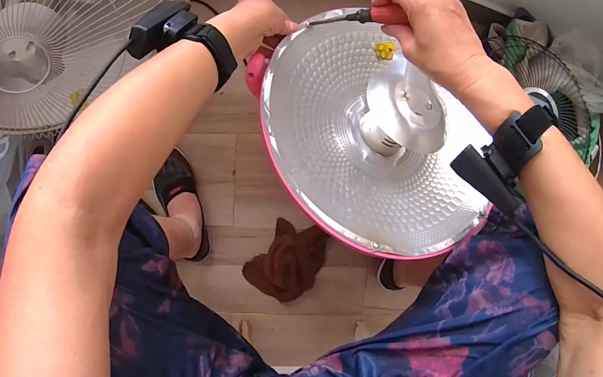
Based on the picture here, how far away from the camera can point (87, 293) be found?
141 mm

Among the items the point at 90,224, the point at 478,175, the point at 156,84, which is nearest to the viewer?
the point at 90,224

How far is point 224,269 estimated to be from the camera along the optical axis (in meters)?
0.698

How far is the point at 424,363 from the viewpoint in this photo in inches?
12.96

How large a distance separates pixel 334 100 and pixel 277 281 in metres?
0.388

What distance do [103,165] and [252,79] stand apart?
9.94 inches

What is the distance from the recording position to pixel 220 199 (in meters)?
0.695

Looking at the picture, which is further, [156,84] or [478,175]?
[478,175]

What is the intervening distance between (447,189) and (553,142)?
0.776 feet

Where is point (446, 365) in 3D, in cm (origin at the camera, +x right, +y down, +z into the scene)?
(16.4, 18.8, 30.6)

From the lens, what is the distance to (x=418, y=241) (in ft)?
1.259

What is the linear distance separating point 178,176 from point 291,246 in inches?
10.50

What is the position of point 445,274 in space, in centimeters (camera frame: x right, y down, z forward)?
(18.0, 10.2, 38.0)

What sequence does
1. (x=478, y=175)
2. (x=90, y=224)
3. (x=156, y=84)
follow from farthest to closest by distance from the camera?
(x=478, y=175) > (x=156, y=84) > (x=90, y=224)

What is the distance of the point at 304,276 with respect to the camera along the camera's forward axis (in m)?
0.676

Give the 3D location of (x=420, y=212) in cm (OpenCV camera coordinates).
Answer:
(15.7, 2.9, 42.0)

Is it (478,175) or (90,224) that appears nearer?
(90,224)

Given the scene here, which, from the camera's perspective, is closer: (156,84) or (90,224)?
(90,224)

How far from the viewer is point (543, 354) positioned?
0.245m

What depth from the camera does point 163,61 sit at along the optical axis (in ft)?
0.729

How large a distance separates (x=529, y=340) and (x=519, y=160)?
172 mm

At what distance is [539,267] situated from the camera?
250mm

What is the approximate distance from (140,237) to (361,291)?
22.15 inches
